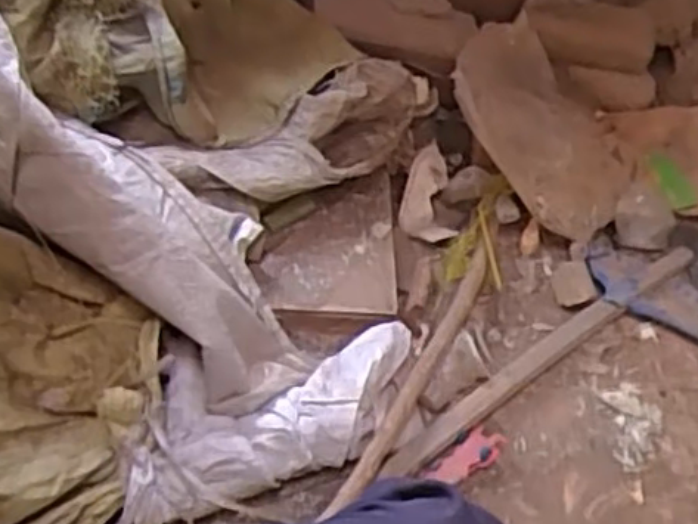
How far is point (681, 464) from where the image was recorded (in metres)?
1.137

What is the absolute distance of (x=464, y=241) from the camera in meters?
1.272

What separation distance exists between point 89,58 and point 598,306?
0.730 metres

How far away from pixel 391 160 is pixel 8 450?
0.629 m

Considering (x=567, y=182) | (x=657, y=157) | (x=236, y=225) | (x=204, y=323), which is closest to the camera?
(x=204, y=323)

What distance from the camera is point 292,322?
1.186 meters

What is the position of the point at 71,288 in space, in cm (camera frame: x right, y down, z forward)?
(-31.8, 3.0, 105.8)

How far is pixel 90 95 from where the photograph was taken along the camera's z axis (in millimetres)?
1174

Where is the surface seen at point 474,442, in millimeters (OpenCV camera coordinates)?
(150, 215, 1112)

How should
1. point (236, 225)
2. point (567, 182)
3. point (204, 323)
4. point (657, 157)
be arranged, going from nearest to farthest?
1. point (204, 323)
2. point (236, 225)
3. point (567, 182)
4. point (657, 157)

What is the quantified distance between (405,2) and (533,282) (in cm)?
49.2

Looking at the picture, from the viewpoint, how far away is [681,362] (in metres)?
1.222

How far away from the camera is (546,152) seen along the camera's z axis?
1.294m

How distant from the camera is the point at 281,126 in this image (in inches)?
48.58

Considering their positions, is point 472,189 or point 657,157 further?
point 657,157

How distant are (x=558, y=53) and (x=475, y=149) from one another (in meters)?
0.270

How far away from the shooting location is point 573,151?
1.304 metres

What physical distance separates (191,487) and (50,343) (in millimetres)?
227

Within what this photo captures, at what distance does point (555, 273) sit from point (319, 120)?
0.381 meters

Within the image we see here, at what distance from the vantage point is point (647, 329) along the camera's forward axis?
4.085 feet

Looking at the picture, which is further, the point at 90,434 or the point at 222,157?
the point at 222,157

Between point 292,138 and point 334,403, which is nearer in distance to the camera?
point 334,403

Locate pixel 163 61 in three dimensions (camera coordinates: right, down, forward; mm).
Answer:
(-238, -257, 1173)
